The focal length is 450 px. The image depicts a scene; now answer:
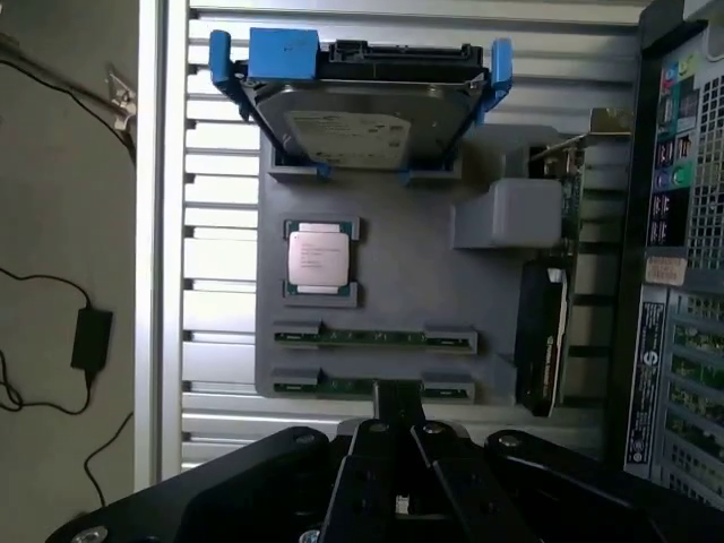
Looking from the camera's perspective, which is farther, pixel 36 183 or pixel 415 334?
pixel 36 183

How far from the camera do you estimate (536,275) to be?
270 millimetres

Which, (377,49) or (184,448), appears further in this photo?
(184,448)

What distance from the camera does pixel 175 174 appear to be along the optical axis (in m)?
0.34

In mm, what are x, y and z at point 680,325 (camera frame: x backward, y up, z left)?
(-299, -33, -217)

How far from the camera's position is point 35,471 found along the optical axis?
1.29 m

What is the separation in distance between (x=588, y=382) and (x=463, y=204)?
0.565 ft

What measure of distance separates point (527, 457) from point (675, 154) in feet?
0.91

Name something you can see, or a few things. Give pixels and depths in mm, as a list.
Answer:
- CPU (318, 257): 314 mm
- power adapter (92, 339): 1237 mm
- upright expansion card (543, 339): 258 mm
- grey holder (396, 272): 328 mm

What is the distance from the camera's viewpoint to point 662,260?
293mm

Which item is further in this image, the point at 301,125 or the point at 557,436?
the point at 557,436

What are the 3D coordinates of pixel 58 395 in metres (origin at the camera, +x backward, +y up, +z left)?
(-1.260, -0.340, 0.867)

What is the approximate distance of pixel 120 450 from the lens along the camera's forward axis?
127.2 centimetres

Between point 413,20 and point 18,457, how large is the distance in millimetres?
1584

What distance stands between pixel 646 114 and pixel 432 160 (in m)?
0.16

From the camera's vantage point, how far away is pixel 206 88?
33.3cm

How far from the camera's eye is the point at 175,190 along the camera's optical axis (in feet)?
1.10

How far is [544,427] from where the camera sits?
341mm
